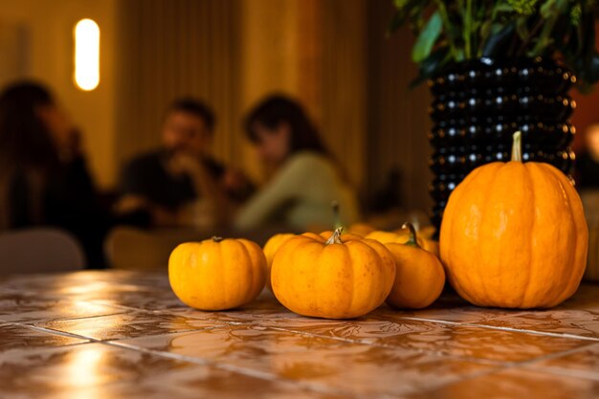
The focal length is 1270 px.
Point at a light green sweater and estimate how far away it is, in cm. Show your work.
Position in the image: (301, 196)
Opposite edges: (237, 215), (347, 185)
Apparent size = √((347 − 237)² + (215 − 185)²) = 114 px
Physical size ≈ 44.7 cm
Depth = focal length × physical size ÷ apparent size = 1270 × 44.7 ÷ 114 = 498.0 cm
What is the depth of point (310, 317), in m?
1.703
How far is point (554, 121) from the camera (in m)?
1.983
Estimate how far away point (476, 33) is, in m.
2.027
